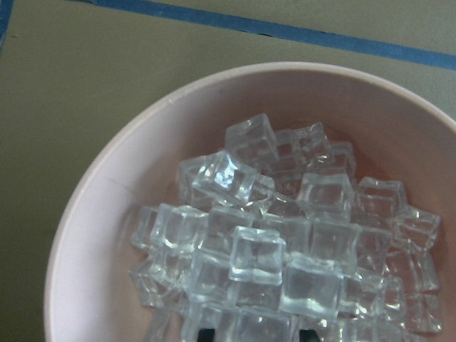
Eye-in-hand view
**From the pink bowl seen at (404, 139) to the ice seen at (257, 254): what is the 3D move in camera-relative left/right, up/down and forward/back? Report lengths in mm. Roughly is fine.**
69 mm left, 55 mm down and 4 mm forward.

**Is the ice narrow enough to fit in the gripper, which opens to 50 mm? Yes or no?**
Yes.

